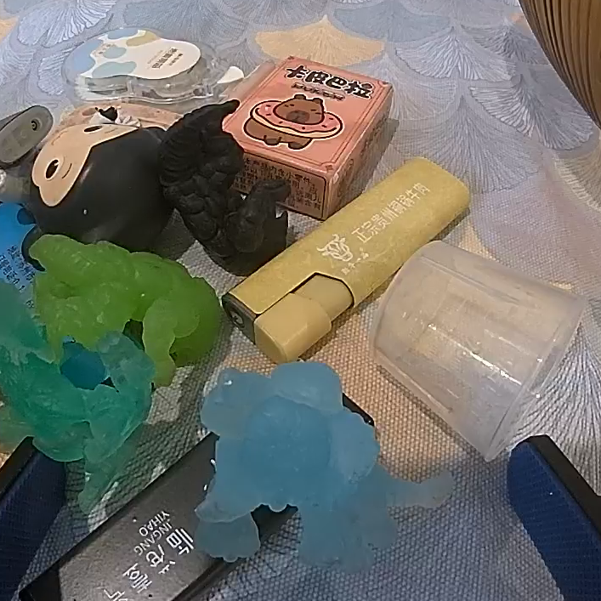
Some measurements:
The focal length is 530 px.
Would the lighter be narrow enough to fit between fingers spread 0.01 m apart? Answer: No
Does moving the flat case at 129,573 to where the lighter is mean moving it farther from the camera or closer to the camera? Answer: Farther
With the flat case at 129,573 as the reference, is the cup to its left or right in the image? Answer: Right
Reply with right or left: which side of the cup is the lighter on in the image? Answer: Left
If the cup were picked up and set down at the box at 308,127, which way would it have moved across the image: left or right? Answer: Left
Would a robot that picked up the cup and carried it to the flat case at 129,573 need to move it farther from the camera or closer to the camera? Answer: Closer
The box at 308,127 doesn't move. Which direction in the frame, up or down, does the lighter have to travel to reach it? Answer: Up
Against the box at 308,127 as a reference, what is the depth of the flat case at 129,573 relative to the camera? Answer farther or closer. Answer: Closer
